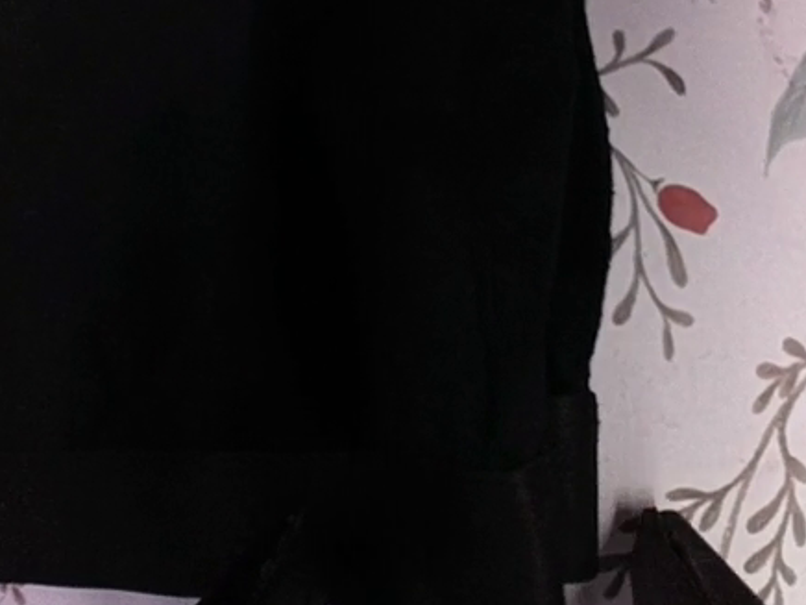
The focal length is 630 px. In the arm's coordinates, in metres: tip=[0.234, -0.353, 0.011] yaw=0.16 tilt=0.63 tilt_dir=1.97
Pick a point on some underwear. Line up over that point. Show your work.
Underwear: at (244, 160)
Spot straight below the gripper: (481, 543)
Gap right in the picture ≈ -0.043 m
Gap up in the picture ≈ 0.066 m
Picture right, in the arm's axes = (cos(yaw), sin(yaw)) = (cos(0.16), sin(0.16)) = (0.987, 0.159)
Picture up, in the arm's axes = (-sin(yaw), cos(yaw)) = (-0.159, 0.987)
Move = gap right × picture right + gap up × picture up = -0.043 × (0.987, 0.159) + 0.066 × (-0.159, 0.987) = (-0.053, 0.058) m
Target = tip + move = (0.234, -0.353) + (-0.053, 0.058) = (0.181, -0.295) m
Distance to move = √((-0.053)² + 0.058²) = 0.079 m
Lined up already (within 0.02 m)? 0.079 ≥ 0.02, so no
